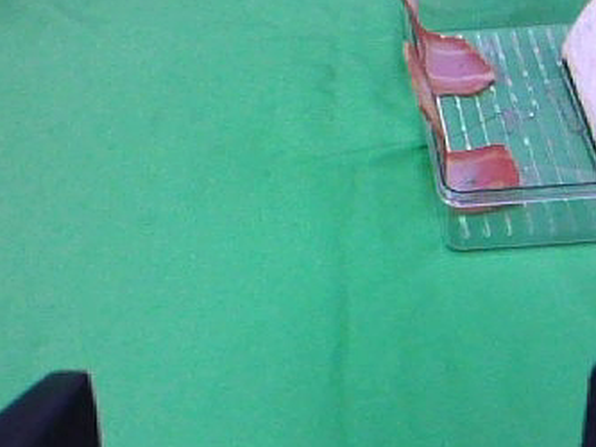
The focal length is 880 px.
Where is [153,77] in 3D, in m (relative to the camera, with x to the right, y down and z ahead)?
(-0.088, -0.088, 0.537)

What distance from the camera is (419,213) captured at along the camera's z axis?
1.502 ft

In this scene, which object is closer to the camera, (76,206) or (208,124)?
(76,206)

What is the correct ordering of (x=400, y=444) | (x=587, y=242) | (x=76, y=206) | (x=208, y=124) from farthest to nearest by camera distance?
(x=208, y=124) > (x=76, y=206) > (x=587, y=242) > (x=400, y=444)

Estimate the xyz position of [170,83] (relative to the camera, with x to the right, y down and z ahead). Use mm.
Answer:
(-76, -85, 533)

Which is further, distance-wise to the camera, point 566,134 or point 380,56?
point 380,56

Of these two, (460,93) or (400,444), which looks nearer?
(400,444)

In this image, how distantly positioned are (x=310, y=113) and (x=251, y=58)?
2.48 inches

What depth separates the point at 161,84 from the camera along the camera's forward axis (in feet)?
1.745

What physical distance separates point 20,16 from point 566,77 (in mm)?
348

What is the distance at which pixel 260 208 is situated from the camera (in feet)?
1.532

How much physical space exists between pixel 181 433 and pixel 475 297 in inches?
5.92

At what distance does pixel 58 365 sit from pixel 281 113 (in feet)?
0.621

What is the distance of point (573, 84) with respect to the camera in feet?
1.675

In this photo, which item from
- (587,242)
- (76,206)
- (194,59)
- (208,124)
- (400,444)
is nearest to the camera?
(400,444)

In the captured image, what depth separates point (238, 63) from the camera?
0.541 m

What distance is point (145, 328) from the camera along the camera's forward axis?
1.394 ft

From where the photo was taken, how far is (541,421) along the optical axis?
38.1 cm

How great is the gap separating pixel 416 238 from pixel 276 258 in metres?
0.072

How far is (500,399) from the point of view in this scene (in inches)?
15.33

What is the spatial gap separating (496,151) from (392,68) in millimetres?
91

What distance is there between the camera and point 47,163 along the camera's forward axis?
0.497m

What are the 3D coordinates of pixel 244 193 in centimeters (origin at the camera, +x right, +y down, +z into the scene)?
(-2.9, -1.6, 47.4)
